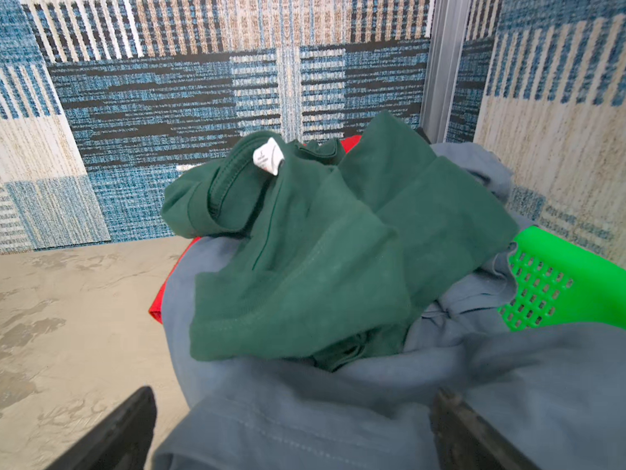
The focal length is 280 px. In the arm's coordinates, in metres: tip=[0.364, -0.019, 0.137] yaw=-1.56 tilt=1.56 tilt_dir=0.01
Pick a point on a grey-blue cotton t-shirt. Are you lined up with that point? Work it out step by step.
Grey-blue cotton t-shirt: at (331, 435)
Where the gripper would land, going straight down: (293, 430)
Error right in the picture ~ 0.014 m
Error up in the picture ~ -0.001 m
Picture right, in the arm's axes = (cos(yaw), sin(yaw)) = (cos(-1.56), sin(-1.56)) = (0.011, -1.000)
Picture up, in the arm's axes = (-sin(yaw), cos(yaw)) = (1.000, 0.011)
Move = error right * picture right + error up * picture up = 0.014 * (0.011, -1.000) + (-0.001) * (1.000, 0.011) = (-0.001, -0.014) m
Target = tip + move = (0.364, -0.019) + (-0.001, -0.014) = (0.363, -0.033) m
Length of the move = sqrt((-0.001)**2 + (-0.014)**2) = 0.014 m
Lined up (within 0.02 m)? 0.014 < 0.02, so yes
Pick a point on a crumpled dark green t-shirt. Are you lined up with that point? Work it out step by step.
Crumpled dark green t-shirt: at (310, 269)
Where the gripper would land, going straight down: (293, 430)
Error right in the picture ~ 0.010 m
Error up in the picture ~ 0.043 m
Picture right, in the arm's axes = (cos(yaw), sin(yaw)) = (cos(-1.56), sin(-1.56)) = (0.011, -1.000)
Picture up, in the arm's axes = (-sin(yaw), cos(yaw)) = (1.000, 0.011)
Move = error right * picture right + error up * picture up = 0.010 * (0.011, -1.000) + 0.043 * (1.000, 0.011) = (0.043, -0.010) m
Target = tip + move = (0.364, -0.019) + (0.043, -0.010) = (0.407, -0.029) m
Length of the move = sqrt(0.043**2 + (-0.010)**2) = 0.044 m
Lined up (within 0.02 m)? 0.044 >= 0.02, so no
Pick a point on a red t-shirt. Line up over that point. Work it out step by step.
Red t-shirt: at (157, 307)
Where the gripper would land, going straight down: (293, 430)
Error right in the picture ~ -0.090 m
Error up in the picture ~ 0.089 m
Picture right, in the arm's axes = (cos(yaw), sin(yaw)) = (cos(-1.56), sin(-1.56)) = (0.011, -1.000)
Picture up, in the arm's axes = (-sin(yaw), cos(yaw)) = (1.000, 0.011)
Move = error right * picture right + error up * picture up = -0.090 * (0.011, -1.000) + 0.089 * (1.000, 0.011) = (0.088, 0.091) m
Target = tip + move = (0.364, -0.019) + (0.088, 0.091) = (0.452, 0.072) m
Length of the move = sqrt(0.088**2 + 0.091**2) = 0.127 m
Already lined up (within 0.02 m)? 0.127 >= 0.02, so no
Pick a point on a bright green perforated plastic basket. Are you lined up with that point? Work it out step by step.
Bright green perforated plastic basket: at (593, 295)
Where the gripper would land, going straight down: (293, 430)
Error right in the picture ~ 0.203 m
Error up in the picture ~ 0.091 m
Picture right, in the arm's axes = (cos(yaw), sin(yaw)) = (cos(-1.56), sin(-1.56)) = (0.011, -1.000)
Picture up, in the arm's axes = (-sin(yaw), cos(yaw)) = (1.000, 0.011)
Move = error right * picture right + error up * picture up = 0.203 * (0.011, -1.000) + 0.091 * (1.000, 0.011) = (0.093, -0.202) m
Target = tip + move = (0.364, -0.019) + (0.093, -0.202) = (0.457, -0.221) m
Length of the move = sqrt(0.093**2 + (-0.202)**2) = 0.222 m
Lined up (within 0.02 m)? 0.222 >= 0.02, so no
